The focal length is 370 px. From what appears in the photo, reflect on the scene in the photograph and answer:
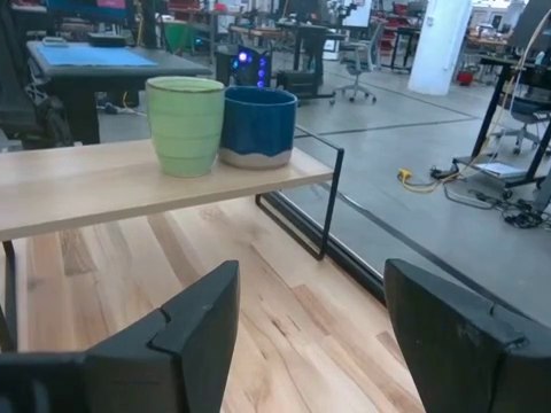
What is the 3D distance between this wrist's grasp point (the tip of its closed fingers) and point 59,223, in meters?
0.315

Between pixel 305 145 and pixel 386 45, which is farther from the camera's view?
pixel 386 45

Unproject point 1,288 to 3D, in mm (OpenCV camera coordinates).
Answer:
(-340, 102, 459)

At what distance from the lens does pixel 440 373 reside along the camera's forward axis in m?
0.077

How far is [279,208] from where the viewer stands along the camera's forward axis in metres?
0.691

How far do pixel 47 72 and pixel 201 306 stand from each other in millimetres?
1075

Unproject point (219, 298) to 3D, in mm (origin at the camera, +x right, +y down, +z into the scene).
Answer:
(-12, 20, 82)

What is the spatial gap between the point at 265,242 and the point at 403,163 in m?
3.069

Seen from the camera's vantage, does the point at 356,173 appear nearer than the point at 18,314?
No

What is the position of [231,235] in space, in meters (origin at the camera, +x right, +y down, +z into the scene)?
(-0.072, 0.048, 0.613)

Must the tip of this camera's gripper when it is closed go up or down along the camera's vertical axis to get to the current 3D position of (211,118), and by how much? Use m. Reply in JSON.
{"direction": "up", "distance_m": 0.118}

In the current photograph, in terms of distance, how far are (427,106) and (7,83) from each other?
5.484m

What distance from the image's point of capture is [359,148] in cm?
364.6

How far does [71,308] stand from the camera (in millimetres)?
444

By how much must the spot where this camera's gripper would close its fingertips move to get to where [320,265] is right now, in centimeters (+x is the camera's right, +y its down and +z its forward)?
(5.8, 7.1, 45.7)

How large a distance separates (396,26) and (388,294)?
6.305 meters

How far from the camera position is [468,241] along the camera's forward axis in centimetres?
233.8

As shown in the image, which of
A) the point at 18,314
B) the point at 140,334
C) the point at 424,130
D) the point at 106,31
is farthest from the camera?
the point at 424,130

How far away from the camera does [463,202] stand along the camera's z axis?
280.1cm

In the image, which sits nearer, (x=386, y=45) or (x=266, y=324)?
(x=266, y=324)

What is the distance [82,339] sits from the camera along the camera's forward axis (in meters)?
0.407

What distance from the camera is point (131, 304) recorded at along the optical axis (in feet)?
1.505

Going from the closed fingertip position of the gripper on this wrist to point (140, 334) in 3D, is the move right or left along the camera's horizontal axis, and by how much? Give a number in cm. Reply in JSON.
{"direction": "left", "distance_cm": 3.4}

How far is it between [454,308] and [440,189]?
3.175 meters

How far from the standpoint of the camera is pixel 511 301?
185.7cm

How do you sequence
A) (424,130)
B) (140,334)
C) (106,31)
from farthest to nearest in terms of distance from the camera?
1. (424,130)
2. (106,31)
3. (140,334)

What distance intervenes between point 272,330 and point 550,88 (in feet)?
10.548
